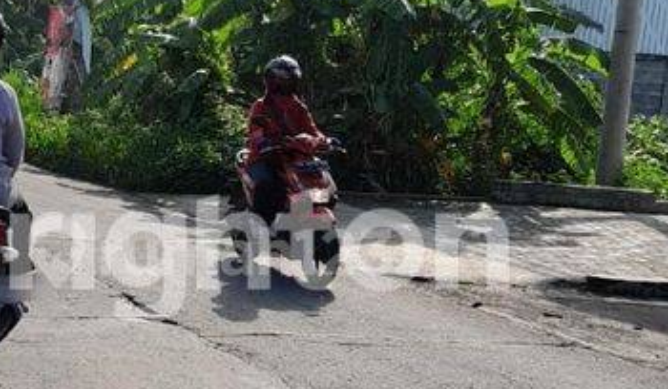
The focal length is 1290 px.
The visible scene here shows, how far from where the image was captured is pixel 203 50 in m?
16.8

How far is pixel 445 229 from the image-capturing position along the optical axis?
1319 cm

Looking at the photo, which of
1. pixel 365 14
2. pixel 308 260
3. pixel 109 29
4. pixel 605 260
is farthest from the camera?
pixel 109 29

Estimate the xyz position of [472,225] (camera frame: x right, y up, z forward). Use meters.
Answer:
(1.44, -0.33, 13.65)

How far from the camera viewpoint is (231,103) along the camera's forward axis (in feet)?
54.9

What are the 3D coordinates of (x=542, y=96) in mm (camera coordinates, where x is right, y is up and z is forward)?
(2573, 1211, 16339)

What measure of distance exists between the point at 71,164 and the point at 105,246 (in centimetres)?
691

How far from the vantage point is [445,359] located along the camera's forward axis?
735 cm

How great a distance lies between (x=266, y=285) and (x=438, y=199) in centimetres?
664

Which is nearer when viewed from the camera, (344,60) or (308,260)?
(308,260)

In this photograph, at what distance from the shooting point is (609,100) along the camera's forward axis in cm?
1588

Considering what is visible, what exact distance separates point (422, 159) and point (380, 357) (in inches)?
342

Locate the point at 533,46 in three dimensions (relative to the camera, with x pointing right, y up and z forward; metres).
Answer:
(2.47, 1.84, 16.44)

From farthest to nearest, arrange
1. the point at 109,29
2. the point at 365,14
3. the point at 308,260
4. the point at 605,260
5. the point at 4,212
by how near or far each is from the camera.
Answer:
the point at 109,29 > the point at 365,14 > the point at 605,260 > the point at 308,260 > the point at 4,212

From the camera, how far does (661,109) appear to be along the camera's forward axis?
26.1 m

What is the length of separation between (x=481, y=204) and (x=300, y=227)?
20.5 ft

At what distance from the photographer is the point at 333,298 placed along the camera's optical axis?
888 cm

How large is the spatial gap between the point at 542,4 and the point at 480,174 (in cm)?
239

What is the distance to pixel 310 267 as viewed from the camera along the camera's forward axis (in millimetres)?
9489

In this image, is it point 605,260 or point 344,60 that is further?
point 344,60

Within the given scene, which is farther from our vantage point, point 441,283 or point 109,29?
point 109,29

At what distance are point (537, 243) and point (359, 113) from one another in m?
3.66

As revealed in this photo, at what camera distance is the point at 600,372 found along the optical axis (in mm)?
7439
